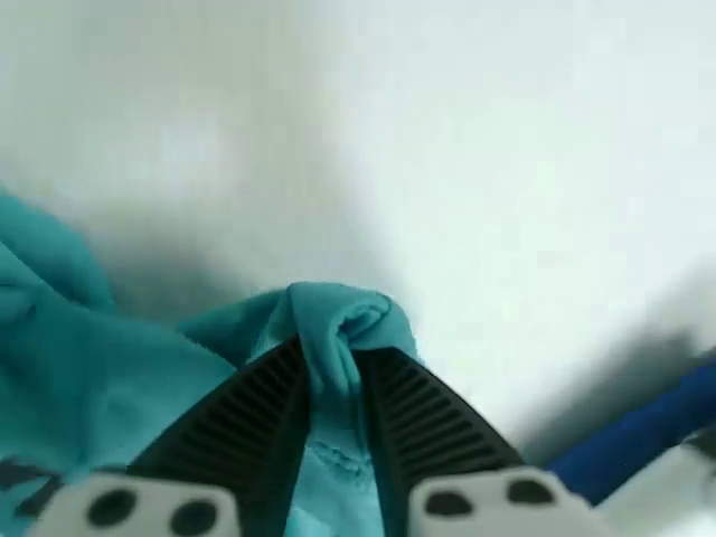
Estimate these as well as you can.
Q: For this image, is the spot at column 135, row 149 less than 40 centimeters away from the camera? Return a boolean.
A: True
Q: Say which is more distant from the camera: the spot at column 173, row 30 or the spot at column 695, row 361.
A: spot at column 695, row 361
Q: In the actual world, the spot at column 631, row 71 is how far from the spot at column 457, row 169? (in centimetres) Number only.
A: 7.8
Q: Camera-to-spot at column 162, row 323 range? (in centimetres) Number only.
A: 20.7
